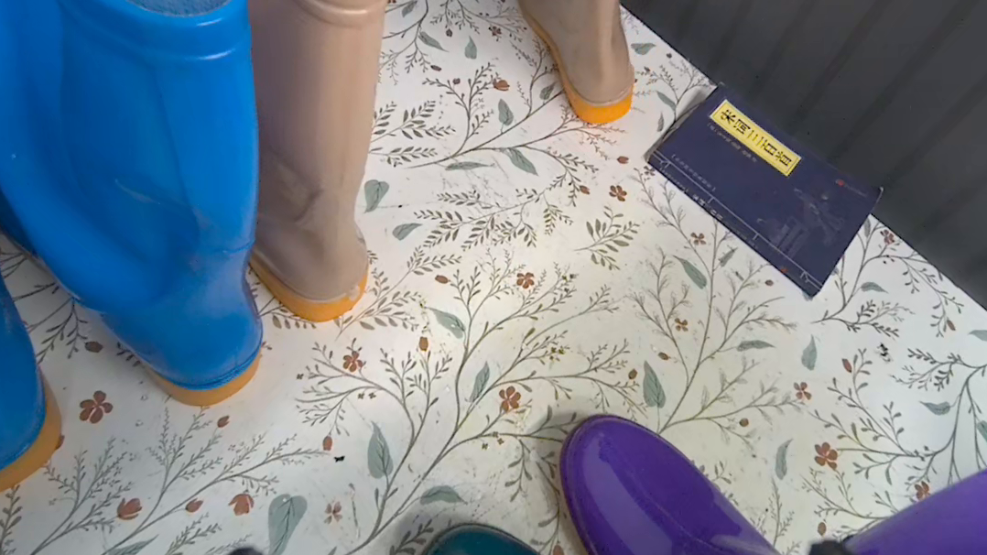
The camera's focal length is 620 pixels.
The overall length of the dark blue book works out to 18 centimeters.
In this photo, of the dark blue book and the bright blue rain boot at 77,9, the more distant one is the dark blue book.
